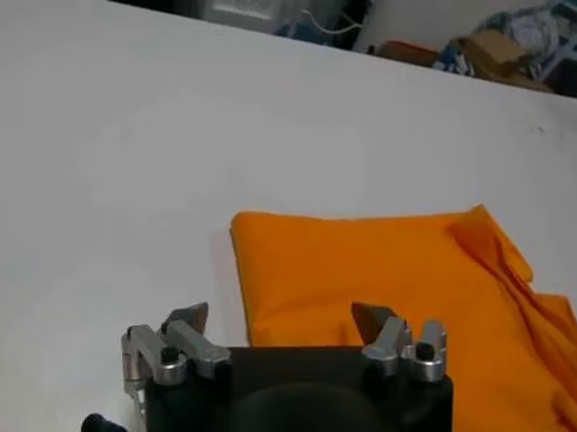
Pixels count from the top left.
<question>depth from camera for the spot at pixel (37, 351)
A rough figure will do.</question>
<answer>0.19 metres</answer>
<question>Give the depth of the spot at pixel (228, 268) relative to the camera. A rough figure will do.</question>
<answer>0.27 metres</answer>
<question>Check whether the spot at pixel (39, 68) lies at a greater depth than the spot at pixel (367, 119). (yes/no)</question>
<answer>no</answer>
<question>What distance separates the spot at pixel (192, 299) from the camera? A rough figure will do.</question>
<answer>0.25 metres</answer>
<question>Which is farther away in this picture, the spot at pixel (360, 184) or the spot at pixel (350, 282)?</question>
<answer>the spot at pixel (360, 184)</answer>
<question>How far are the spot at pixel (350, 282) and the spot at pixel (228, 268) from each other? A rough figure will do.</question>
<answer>0.09 metres</answer>
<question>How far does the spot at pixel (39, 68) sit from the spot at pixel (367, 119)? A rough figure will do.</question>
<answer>0.36 metres</answer>
